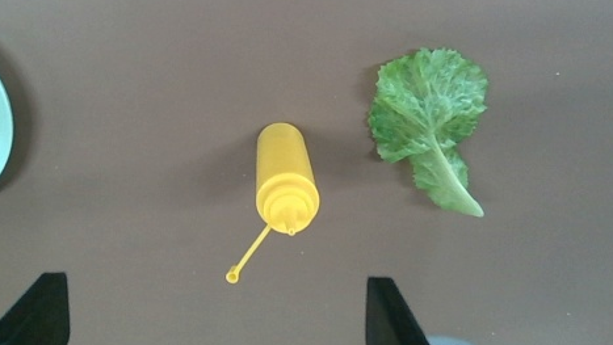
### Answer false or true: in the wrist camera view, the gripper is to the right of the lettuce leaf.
false

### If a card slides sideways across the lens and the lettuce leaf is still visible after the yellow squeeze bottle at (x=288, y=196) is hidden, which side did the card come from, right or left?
left

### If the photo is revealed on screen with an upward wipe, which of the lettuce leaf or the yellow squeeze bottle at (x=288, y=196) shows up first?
the yellow squeeze bottle

